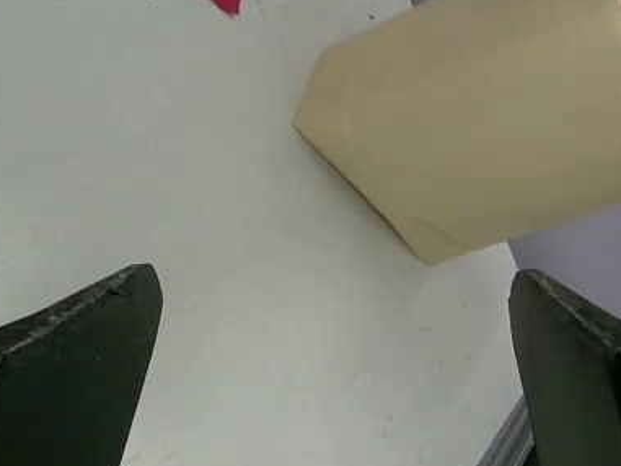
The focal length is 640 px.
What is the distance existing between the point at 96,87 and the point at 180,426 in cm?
21.5

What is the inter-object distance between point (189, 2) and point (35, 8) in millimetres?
127

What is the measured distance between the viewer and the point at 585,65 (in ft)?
1.264

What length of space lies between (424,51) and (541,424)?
0.385 metres

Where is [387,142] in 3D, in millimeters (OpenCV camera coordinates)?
(61, -72, 502)

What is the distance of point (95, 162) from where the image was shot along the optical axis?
1.292ft

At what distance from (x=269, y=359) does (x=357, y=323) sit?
0.340ft

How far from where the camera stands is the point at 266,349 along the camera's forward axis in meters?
0.456

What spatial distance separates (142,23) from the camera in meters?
0.445

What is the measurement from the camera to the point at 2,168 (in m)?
0.351

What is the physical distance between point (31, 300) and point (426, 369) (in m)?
0.362

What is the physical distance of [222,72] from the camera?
49.0 cm

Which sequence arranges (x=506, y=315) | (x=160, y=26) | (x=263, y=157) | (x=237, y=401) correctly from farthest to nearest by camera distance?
(x=506, y=315) → (x=263, y=157) → (x=160, y=26) → (x=237, y=401)

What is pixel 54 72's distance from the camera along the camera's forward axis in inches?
15.26

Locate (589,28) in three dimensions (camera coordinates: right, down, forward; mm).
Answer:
(170, -125, 374)

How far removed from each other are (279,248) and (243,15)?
196 millimetres

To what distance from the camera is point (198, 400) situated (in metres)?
0.406

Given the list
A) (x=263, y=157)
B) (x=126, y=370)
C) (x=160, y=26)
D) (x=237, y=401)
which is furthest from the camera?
(x=263, y=157)

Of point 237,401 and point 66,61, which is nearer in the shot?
point 66,61

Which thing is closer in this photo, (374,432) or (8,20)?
(8,20)

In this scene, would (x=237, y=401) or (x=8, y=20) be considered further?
(x=237, y=401)

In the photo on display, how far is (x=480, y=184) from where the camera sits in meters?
0.495

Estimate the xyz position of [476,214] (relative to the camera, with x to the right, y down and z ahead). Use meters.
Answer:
(0.139, -0.016, 0.527)
